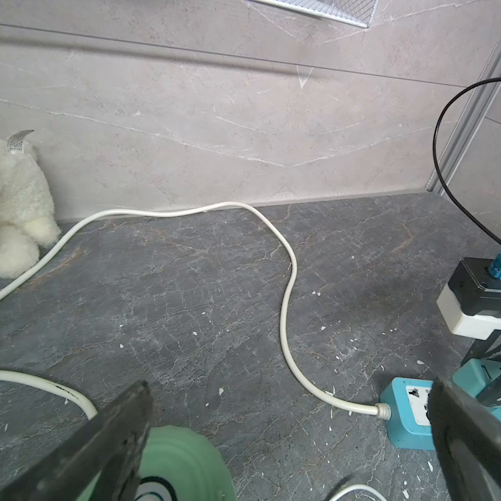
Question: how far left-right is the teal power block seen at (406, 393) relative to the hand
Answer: 4.5 inches right to line up with the teal power block seen at (406, 393).

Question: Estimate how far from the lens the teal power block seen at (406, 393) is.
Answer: Approximately 10.9 inches.

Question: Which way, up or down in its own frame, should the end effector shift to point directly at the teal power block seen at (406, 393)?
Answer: To aim directly at the teal power block seen at (406, 393), the end effector must shift, in its own frame, down.

